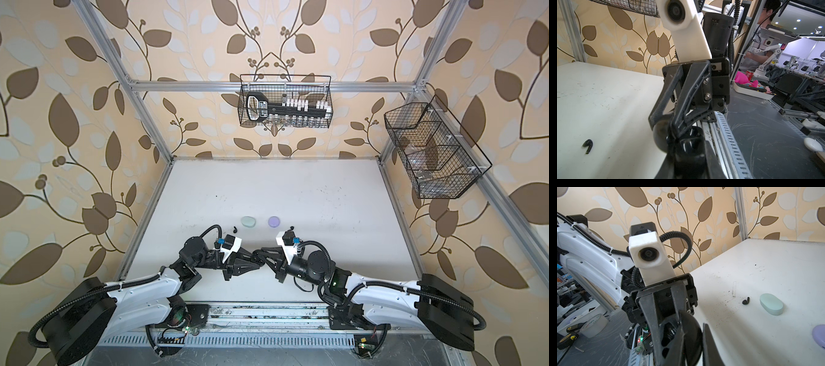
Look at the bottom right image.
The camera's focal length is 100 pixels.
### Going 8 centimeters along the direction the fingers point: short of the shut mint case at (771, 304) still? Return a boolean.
True

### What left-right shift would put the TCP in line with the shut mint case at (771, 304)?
0.211 meters right.

